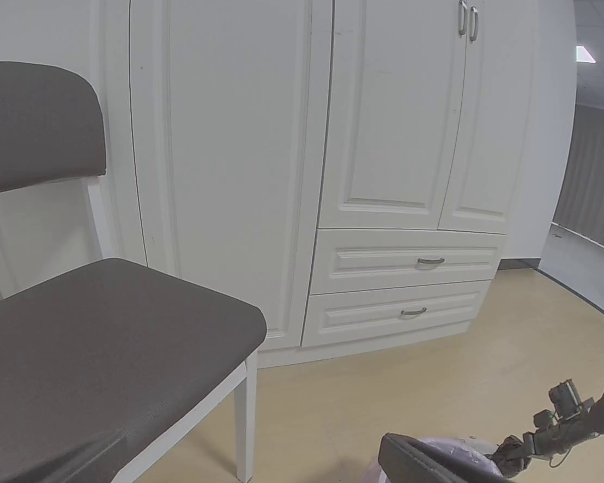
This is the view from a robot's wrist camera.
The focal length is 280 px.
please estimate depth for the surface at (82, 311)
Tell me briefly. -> From the lens, the surface at (82, 311) is about 11.3 in away.
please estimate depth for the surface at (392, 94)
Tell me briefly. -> From the lens, the surface at (392, 94) is about 25.6 in away.
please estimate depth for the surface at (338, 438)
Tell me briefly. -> From the lens, the surface at (338, 438) is about 23.7 in away.
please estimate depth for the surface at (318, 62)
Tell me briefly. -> From the lens, the surface at (318, 62) is about 22.4 in away.
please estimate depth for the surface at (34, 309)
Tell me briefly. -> From the lens, the surface at (34, 309) is about 10.6 in away.
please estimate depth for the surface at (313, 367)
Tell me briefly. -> From the lens, the surface at (313, 367) is about 33.2 in away.
